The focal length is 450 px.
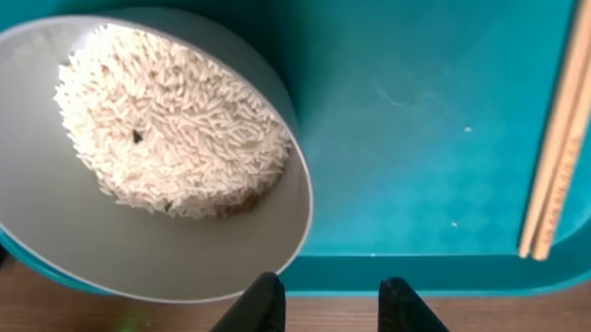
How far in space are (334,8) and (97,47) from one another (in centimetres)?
8.8

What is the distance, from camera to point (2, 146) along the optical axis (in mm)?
170

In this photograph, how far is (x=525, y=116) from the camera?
0.17 m

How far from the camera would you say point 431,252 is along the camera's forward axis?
22.6cm

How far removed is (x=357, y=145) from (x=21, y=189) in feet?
0.43

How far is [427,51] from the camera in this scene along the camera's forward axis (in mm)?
163

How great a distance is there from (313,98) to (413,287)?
11.0 cm

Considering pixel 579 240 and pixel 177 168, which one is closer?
pixel 177 168

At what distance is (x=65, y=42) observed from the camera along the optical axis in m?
0.17

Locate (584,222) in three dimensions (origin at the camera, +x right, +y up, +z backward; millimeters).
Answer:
(138, -27, -203)

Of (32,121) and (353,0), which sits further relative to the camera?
(32,121)

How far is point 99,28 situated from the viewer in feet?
0.54

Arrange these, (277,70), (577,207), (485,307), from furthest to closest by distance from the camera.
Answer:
(485,307) > (577,207) > (277,70)

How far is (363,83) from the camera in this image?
0.569 ft

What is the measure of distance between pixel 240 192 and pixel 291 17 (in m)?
0.08

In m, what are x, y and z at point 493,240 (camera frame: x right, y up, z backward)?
(0.099, -0.037, -0.217)

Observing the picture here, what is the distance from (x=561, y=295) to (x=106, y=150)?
24.1 centimetres

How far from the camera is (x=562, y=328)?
0.837 feet

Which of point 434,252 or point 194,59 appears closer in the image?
point 194,59

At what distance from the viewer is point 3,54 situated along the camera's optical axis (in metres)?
0.14

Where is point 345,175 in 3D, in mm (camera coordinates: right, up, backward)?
(23, -4, -203)

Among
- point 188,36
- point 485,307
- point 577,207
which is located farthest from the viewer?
point 485,307

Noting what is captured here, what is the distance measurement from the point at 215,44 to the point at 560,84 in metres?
0.13
